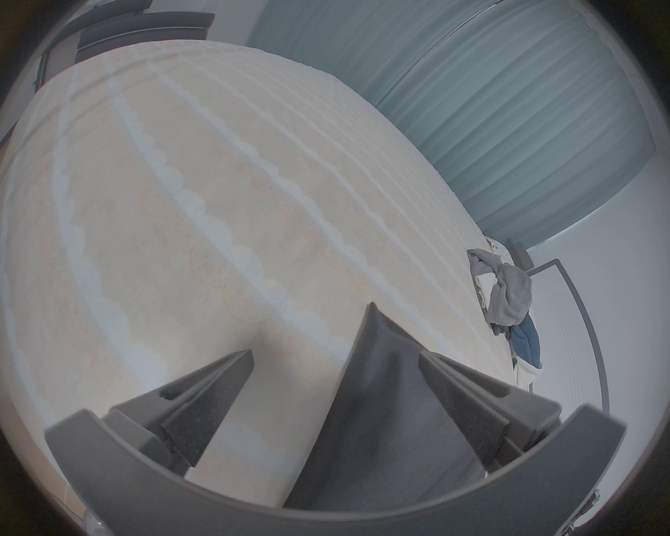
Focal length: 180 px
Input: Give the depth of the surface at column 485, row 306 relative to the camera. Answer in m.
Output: about 0.331 m
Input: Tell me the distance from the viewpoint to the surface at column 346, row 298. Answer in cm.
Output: about 13.7 cm
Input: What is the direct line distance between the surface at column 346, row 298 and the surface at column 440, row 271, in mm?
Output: about 203 mm
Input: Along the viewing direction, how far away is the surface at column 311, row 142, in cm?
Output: about 20.9 cm
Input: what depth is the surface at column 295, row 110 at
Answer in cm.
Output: about 23.0 cm
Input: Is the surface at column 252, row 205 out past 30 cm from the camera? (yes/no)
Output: no
